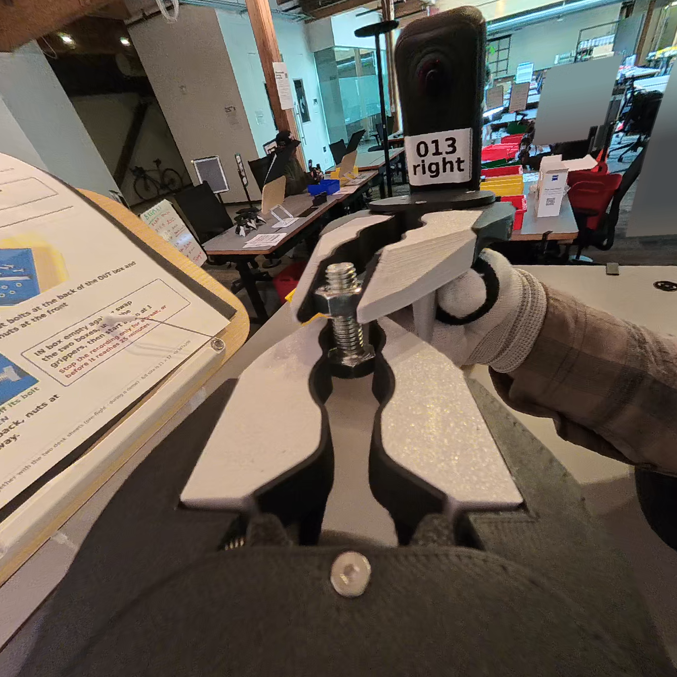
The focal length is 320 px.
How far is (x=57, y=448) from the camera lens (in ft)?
0.756

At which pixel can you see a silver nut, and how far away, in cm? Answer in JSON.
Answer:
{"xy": [336, 302], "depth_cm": 9.9}

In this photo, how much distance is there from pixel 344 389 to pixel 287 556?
1.431 feet

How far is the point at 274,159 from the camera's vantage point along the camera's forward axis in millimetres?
2377

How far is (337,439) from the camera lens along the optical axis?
41.3 centimetres

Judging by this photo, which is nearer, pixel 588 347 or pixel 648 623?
pixel 648 623

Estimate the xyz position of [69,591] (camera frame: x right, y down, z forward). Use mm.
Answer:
(-42, 40, 51)

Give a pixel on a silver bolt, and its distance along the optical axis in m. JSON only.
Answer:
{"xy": [344, 334], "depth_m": 0.108}

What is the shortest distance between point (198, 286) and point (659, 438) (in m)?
0.426

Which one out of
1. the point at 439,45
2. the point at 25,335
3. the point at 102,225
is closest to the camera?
the point at 439,45

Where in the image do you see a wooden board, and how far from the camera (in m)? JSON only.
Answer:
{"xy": [229, 309], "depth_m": 0.359}

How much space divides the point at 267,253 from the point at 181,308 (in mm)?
2143

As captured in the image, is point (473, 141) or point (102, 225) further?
point (102, 225)

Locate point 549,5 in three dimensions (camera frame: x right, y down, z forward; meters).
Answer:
(3.244, -5.088, 4.984)

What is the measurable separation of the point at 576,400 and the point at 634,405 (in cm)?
3.6

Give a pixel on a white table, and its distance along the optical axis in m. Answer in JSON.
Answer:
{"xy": [635, 296], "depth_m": 0.515}

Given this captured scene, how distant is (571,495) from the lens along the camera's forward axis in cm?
6.1

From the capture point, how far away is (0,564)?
18.5cm

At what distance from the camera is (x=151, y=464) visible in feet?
0.231

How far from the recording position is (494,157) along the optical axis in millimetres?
3165

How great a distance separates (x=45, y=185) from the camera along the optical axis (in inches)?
13.03
